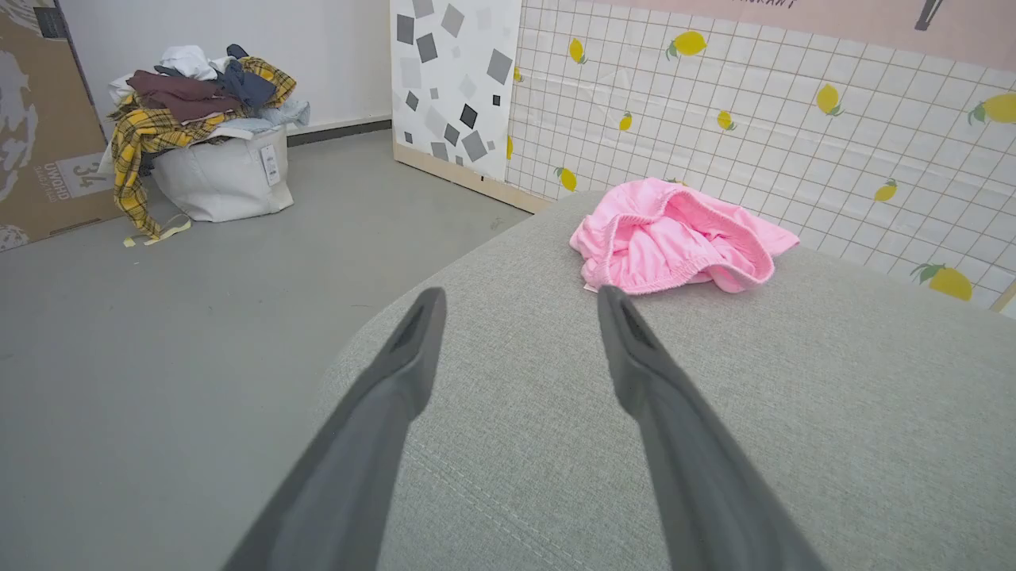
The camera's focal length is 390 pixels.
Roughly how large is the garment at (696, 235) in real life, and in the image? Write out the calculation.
True span ≈ 23.2 cm
Edges: (570, 238), (791, 233)
Span in the image = √((791 − 570)² + (238 − 233)²) = 221 px
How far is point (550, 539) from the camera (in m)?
0.20
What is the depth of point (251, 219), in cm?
117.2
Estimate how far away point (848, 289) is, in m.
0.39
